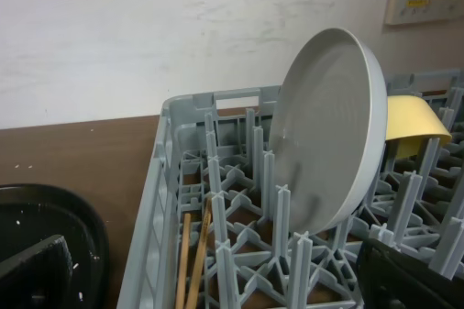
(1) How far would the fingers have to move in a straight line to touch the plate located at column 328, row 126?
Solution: 8.6 inches
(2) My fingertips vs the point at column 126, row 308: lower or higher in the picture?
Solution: higher
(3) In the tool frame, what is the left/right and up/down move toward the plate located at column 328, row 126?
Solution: right 4.3 inches, down 1.1 inches
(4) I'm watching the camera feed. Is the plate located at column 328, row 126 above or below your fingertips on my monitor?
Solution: above
